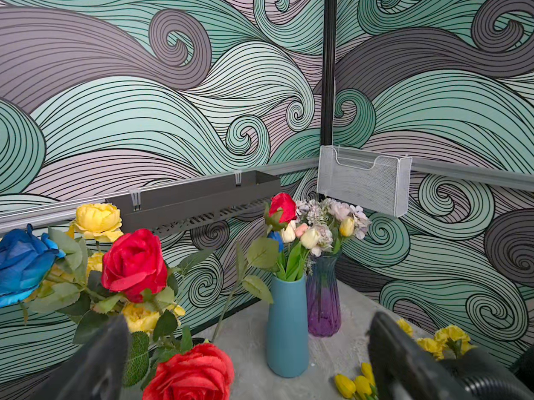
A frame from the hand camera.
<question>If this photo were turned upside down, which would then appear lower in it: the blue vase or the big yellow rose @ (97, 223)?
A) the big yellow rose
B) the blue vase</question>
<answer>A) the big yellow rose</answer>
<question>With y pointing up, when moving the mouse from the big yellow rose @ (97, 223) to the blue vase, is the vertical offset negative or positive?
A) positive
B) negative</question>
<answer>B) negative</answer>
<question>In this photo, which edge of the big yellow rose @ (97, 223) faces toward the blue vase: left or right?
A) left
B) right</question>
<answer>B) right</answer>
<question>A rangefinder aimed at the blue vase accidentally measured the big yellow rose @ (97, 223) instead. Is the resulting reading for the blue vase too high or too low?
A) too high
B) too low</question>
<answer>B) too low</answer>
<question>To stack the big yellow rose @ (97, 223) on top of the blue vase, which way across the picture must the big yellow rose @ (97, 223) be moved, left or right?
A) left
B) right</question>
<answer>B) right</answer>
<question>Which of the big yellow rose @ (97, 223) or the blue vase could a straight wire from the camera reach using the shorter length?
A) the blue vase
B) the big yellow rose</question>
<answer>B) the big yellow rose</answer>
